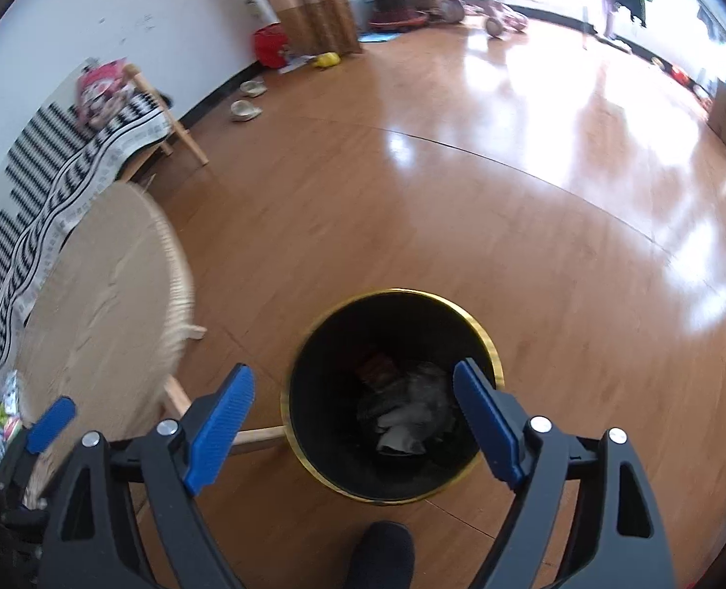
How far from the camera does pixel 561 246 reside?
0.57m

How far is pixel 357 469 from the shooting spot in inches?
13.91

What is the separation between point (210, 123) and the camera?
1.41 m

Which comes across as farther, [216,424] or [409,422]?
[409,422]

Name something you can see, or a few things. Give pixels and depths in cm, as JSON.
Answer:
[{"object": "gold-rimmed bin", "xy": [492, 359], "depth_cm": 28.5}, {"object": "trash", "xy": [402, 413], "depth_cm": 46.7}]

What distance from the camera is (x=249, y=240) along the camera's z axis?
82.4 centimetres

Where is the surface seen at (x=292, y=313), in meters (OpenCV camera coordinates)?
(-0.164, 0.044, 0.678)

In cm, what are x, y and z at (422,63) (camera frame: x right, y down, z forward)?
(30.5, -113.9, 111.4)

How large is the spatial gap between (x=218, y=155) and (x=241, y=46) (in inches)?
45.40

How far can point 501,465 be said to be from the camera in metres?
0.07

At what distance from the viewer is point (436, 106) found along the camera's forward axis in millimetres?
905

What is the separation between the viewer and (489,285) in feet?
1.91

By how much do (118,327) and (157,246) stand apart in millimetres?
83

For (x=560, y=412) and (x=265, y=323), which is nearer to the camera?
(x=560, y=412)

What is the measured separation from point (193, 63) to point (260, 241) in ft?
5.38

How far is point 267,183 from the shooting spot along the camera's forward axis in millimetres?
928

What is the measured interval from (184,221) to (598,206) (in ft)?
4.56

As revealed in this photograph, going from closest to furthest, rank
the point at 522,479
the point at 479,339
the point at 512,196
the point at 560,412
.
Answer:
the point at 522,479 → the point at 479,339 → the point at 560,412 → the point at 512,196
